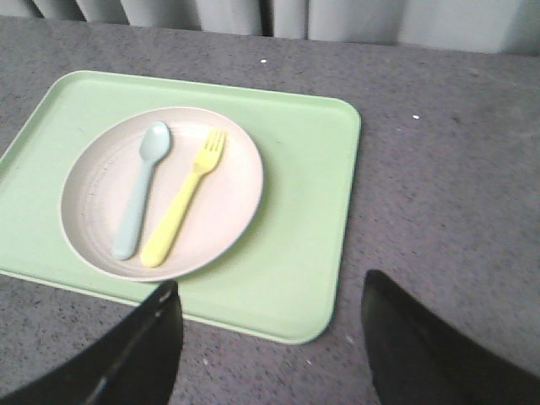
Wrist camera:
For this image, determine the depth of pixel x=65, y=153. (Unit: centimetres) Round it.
about 47 centimetres
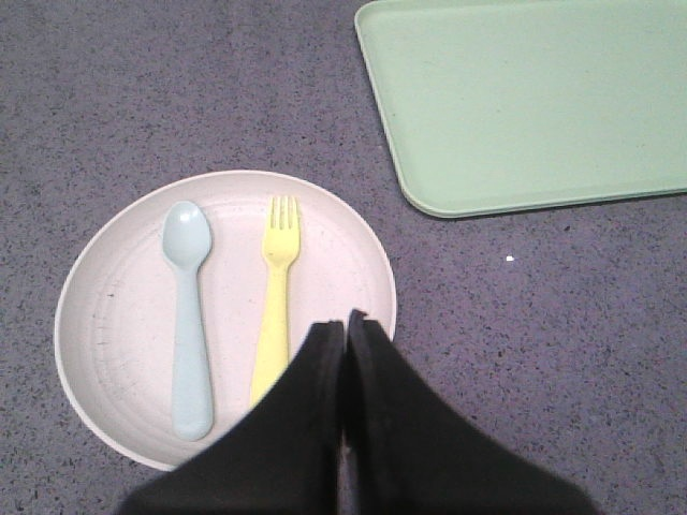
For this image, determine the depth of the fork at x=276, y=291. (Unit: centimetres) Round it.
about 34 centimetres
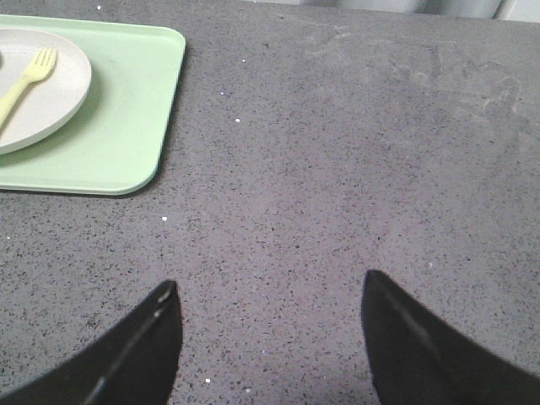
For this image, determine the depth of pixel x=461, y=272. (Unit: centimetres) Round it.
about 35 centimetres
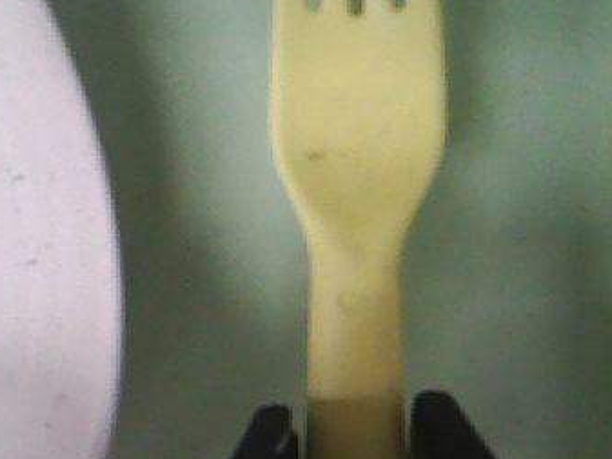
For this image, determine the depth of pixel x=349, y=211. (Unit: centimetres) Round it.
about 12 centimetres
